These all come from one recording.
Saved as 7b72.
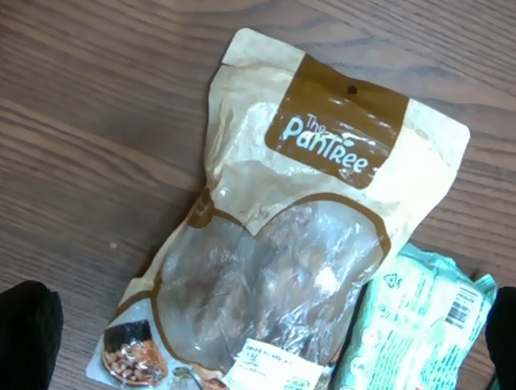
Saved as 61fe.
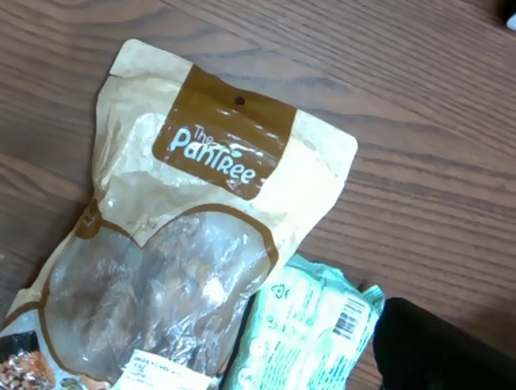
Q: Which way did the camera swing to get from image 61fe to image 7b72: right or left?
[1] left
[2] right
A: 1
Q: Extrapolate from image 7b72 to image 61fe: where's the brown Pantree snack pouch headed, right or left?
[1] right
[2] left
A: 2
